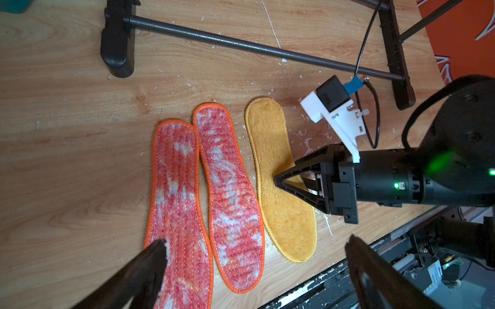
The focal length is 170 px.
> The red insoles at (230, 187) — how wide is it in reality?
6.6 centimeters
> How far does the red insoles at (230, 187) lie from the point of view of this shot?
24.2 centimeters
